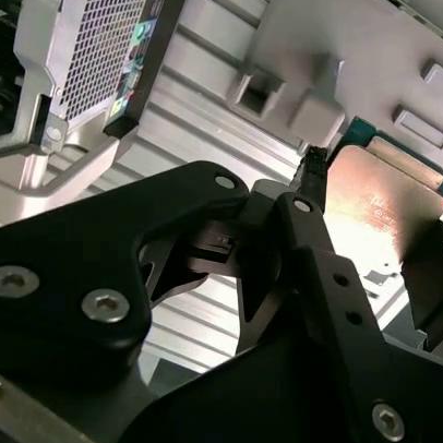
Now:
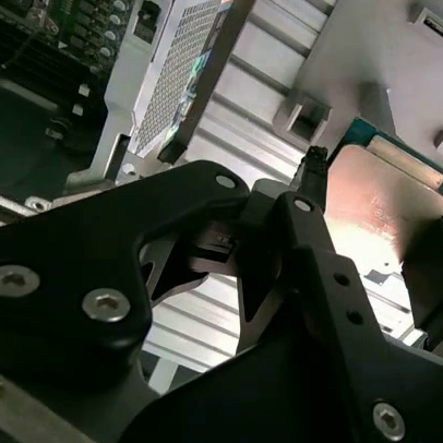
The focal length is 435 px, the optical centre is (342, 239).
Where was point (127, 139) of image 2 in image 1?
[48, 100]
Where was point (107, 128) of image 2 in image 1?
[26, 88]
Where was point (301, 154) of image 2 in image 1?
[257, 130]
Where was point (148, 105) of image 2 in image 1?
[71, 64]
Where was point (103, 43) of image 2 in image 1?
hidden
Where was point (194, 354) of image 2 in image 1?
[161, 341]
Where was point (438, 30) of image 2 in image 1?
out of view
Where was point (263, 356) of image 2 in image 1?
on the gripper
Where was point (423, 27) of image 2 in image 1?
out of view
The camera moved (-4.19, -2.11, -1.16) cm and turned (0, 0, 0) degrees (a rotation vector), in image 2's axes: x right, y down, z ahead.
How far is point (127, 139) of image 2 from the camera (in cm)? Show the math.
Same point in image 1: (48, 100)
Lens distortion: too large to triangulate
Depth by eye ≈ 27.0 cm
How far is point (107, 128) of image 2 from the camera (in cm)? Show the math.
Same point in image 1: (26, 88)
Lens distortion: too large to triangulate
Depth by eye ≈ 26.5 cm
